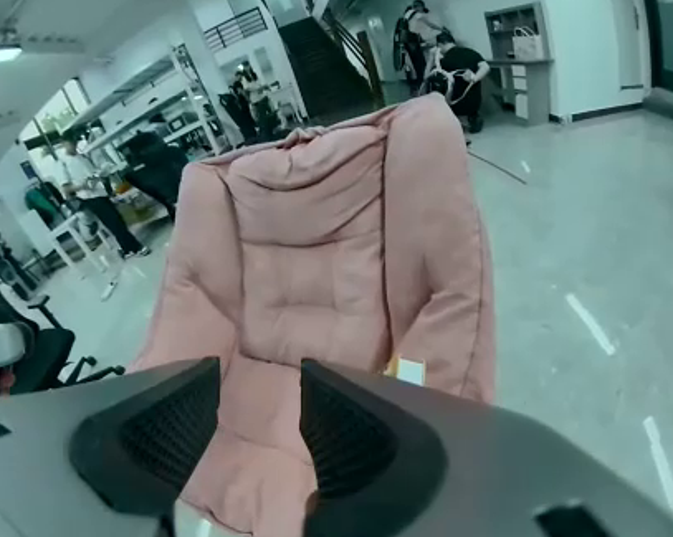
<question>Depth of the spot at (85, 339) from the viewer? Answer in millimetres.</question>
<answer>1288mm</answer>
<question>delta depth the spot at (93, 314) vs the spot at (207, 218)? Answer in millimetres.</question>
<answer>986mm</answer>
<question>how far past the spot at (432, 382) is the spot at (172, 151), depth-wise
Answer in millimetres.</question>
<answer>710mm</answer>
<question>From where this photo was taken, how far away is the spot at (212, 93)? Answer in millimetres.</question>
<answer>2136mm</answer>
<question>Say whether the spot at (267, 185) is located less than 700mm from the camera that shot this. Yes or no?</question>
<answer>yes</answer>
